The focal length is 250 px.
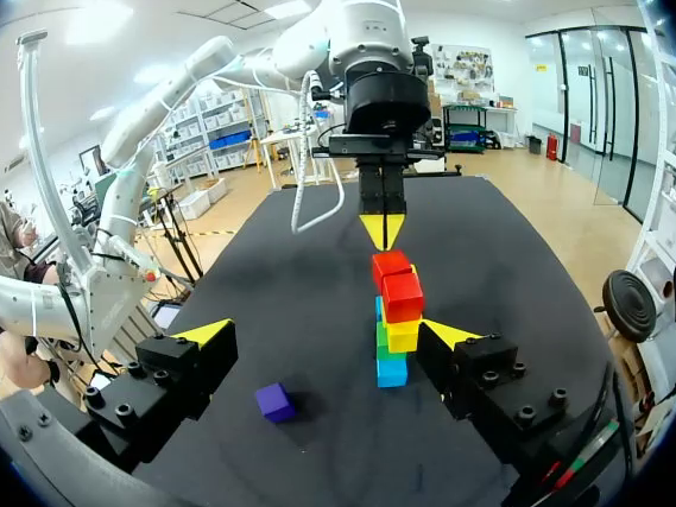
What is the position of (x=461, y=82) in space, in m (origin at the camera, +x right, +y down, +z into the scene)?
(2.170, -2.917, 3.210)

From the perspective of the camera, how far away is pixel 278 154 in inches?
155.80

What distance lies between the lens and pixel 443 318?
30.2 cm

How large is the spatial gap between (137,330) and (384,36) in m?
0.796

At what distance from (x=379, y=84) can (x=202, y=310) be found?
405 millimetres

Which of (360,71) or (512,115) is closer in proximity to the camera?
(360,71)

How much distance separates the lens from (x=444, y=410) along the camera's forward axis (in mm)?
203

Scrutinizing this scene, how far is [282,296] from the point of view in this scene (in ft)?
1.257

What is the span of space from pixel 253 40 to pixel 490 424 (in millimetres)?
5106

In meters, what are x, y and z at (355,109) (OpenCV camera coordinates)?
(0.014, -0.112, 0.173)

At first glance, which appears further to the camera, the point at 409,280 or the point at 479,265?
the point at 479,265

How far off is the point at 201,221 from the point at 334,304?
282.4 centimetres

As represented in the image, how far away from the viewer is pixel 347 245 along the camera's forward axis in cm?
47.1

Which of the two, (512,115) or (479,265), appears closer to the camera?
(479,265)

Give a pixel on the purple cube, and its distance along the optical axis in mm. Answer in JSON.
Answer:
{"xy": [275, 401], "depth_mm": 212}

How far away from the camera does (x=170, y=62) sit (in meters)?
2.719

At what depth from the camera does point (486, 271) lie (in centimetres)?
35.2

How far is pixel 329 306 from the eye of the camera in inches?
13.87
